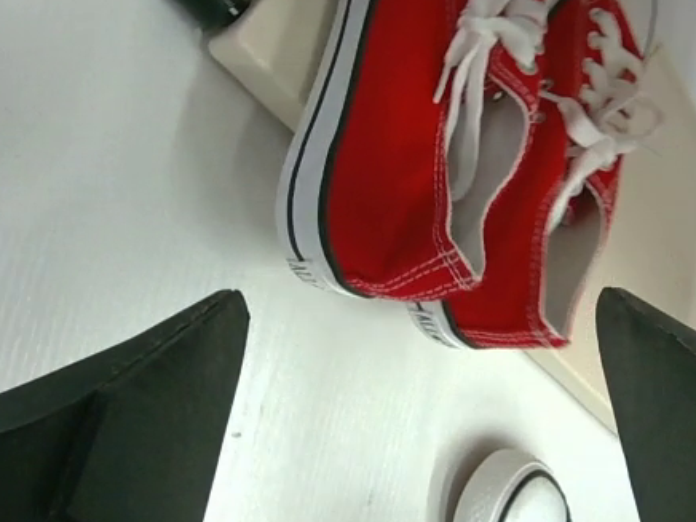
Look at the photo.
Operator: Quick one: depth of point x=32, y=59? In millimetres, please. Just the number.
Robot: 219
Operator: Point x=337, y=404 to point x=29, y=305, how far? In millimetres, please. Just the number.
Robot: 141
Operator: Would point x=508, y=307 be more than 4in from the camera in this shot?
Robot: yep
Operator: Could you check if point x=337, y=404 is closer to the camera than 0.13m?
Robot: nope
